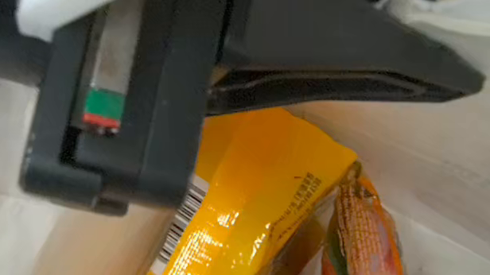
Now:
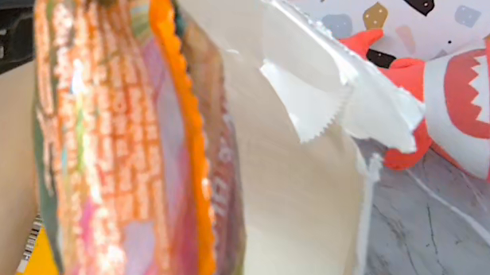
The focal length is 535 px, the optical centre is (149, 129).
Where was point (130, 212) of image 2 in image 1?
moved
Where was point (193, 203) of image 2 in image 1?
moved
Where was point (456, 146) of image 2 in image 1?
out of view
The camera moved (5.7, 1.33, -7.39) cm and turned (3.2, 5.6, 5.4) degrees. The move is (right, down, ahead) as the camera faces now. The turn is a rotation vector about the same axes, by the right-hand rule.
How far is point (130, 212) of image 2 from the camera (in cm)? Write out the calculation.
Same point in image 1: it moved, so can't triangulate
Depth by eye ≈ 6.7 cm
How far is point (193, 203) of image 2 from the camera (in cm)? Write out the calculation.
Same point in image 1: it moved, so can't triangulate
Depth by eye ≈ 7.1 cm
